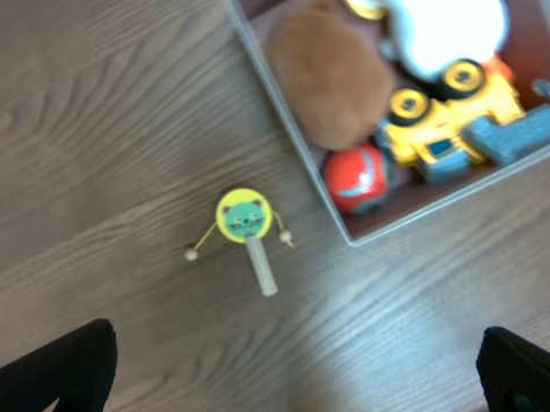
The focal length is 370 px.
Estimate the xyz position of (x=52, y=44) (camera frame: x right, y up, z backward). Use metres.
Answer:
(-0.190, 0.139, -0.329)

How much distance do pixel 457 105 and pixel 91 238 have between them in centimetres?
33.7

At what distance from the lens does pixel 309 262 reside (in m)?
0.361

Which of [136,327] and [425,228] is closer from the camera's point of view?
[425,228]

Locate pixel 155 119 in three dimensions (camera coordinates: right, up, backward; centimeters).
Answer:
(-10.6, 7.7, -33.9)

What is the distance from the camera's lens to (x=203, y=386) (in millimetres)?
388

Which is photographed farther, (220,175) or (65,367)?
(220,175)

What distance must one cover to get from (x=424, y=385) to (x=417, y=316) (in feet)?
0.265

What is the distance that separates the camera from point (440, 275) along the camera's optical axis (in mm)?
360

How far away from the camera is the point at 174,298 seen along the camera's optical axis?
14.57 inches

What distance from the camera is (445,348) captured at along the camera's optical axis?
374mm

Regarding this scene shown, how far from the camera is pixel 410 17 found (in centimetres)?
26.1

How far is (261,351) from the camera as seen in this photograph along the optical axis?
0.379 metres

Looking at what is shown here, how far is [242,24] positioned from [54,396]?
0.225m

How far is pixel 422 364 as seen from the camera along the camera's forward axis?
1.241 ft

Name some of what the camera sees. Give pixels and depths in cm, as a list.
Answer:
- rattle drum (245, 218): 34.3 cm

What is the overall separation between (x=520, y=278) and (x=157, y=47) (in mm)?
410

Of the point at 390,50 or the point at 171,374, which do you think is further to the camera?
the point at 171,374
